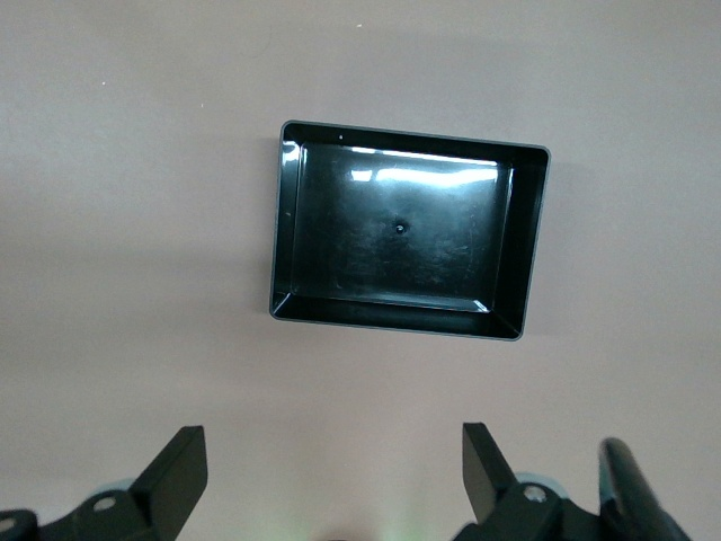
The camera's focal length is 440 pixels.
Operator: Tell me the distance from the camera to the black box at 513,259. In cm, please.
Robot: 59.7 centimeters
Operator: Tell me the distance from the camera to pixel 263,515. In cm, please.
Robot: 70.4 centimeters
Operator: Tell me the distance from the camera to pixel 372,491. In cm, please.
Robot: 69.6 centimeters
Operator: Tell me the distance from the camera to pixel 588,437. In cm, please.
Robot: 67.8 centimeters
